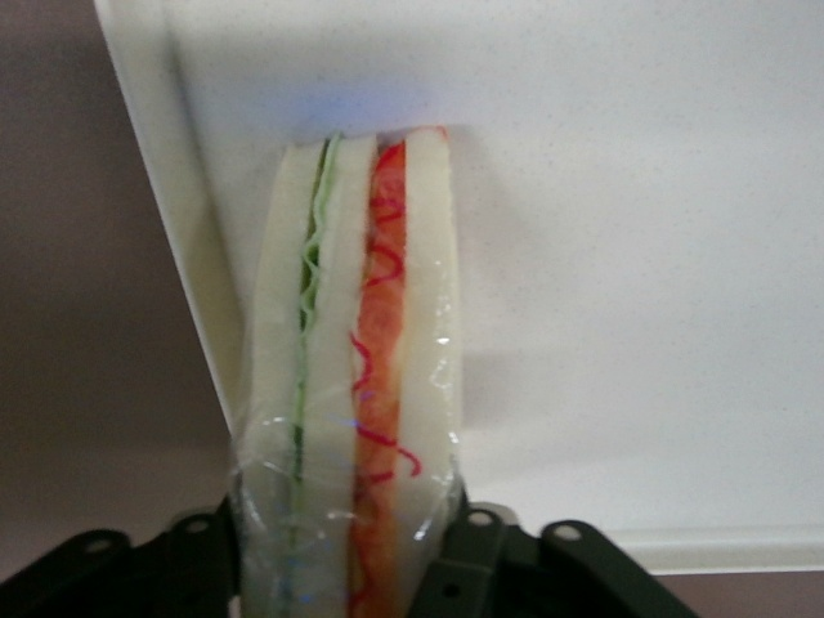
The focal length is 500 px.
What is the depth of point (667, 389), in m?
0.19
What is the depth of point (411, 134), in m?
0.14
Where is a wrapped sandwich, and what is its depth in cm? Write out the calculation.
Pixel: (354, 375)
Edge pixels: (252, 372), (460, 372)
Span in the image = 460 - 252 = 208 px
Physical span ≈ 4.6 cm
Depth = focal length · physical span / span in the image = 500 · 4.6 / 208 = 11.1 cm
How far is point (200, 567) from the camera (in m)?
0.09
